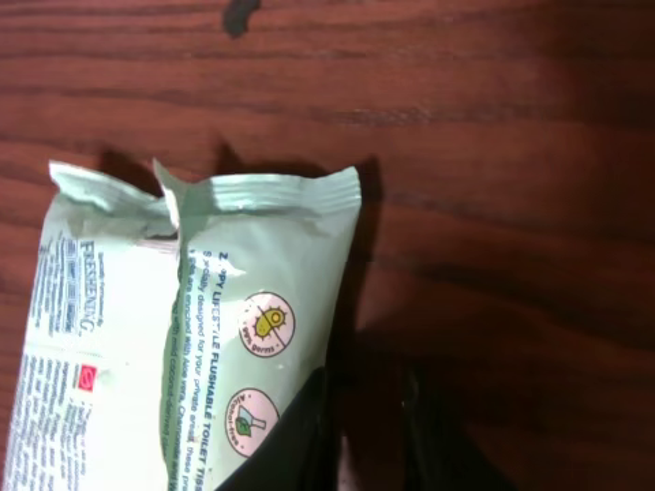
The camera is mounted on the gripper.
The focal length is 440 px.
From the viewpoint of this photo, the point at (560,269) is 0.09 metres away.
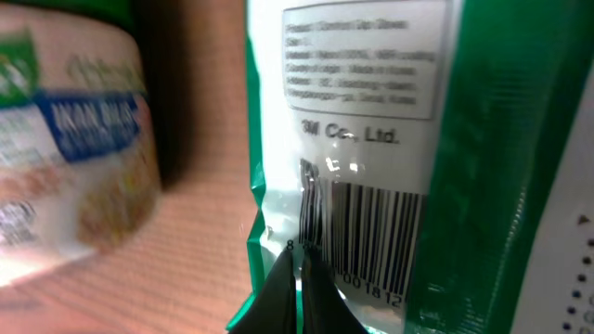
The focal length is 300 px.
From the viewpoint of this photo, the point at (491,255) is 0.07 metres away.
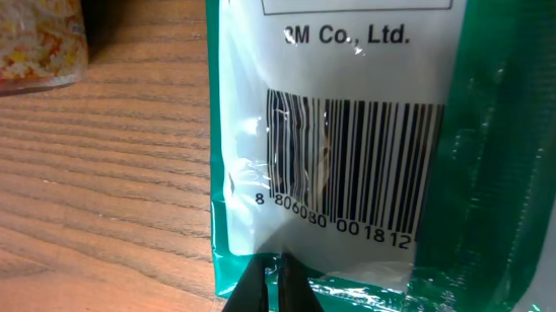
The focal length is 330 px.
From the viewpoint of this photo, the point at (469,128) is 0.07 metres away.
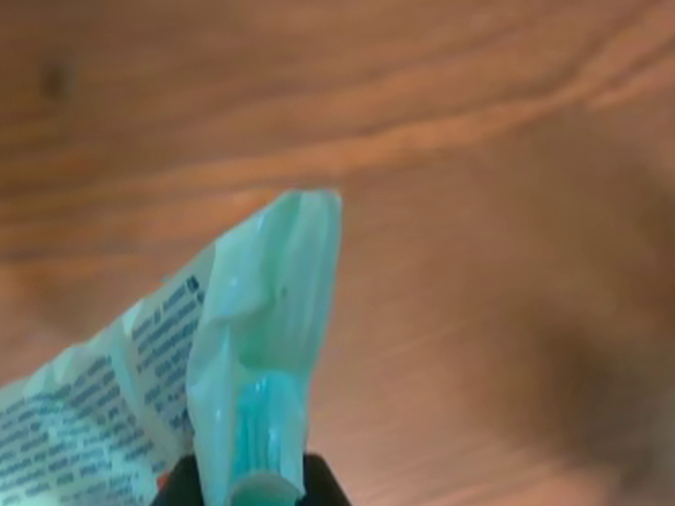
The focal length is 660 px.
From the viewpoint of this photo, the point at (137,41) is 0.28 metres away.
